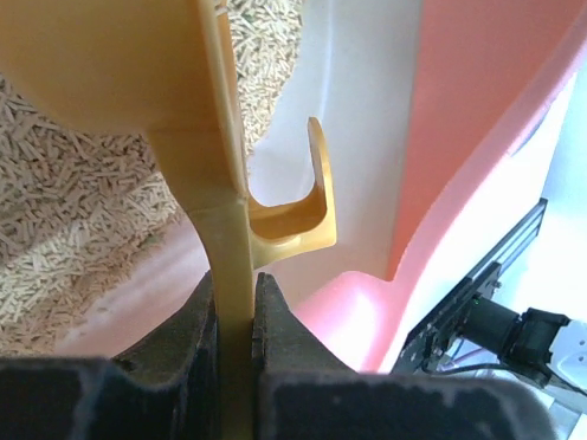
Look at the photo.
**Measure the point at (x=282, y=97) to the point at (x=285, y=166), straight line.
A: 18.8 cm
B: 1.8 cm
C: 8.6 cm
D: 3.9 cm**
D: 3.9 cm

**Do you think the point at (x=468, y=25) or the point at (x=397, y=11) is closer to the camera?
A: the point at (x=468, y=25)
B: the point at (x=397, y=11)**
A: the point at (x=468, y=25)

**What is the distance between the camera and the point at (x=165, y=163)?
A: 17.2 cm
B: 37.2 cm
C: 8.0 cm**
C: 8.0 cm

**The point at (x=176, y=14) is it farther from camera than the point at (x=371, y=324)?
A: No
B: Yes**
A: No

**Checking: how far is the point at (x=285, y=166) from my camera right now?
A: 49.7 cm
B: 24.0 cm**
B: 24.0 cm

